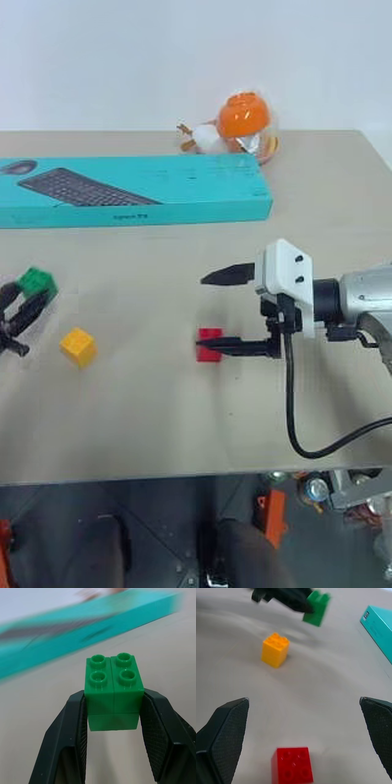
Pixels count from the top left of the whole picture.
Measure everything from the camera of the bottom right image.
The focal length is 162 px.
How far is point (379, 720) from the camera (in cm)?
8.1
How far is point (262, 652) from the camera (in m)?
0.239
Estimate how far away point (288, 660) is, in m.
0.266
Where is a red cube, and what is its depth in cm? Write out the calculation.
Position in the image: (291, 765)
Endpoints: (271, 766), (310, 765)
Apparent size = √((310 - 271)² + (766 - 765)²) = 39 px
True size ≈ 3.5 cm
Distance from the camera = focal length · true size / apparent size = 162 · 3.5 / 39 = 14.5 cm
